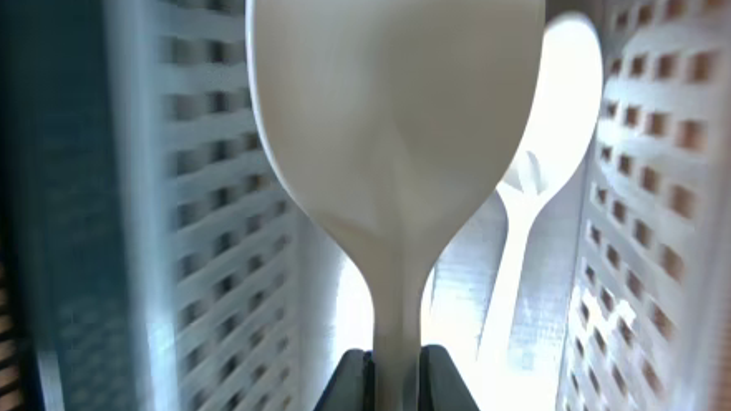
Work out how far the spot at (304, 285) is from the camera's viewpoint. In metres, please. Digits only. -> 0.217
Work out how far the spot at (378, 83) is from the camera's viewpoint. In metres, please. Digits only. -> 0.077
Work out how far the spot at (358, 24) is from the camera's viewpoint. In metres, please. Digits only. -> 0.074
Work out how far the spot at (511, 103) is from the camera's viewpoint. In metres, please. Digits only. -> 0.078
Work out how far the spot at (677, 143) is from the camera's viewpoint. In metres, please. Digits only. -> 0.174
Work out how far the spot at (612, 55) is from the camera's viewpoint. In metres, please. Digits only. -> 0.172
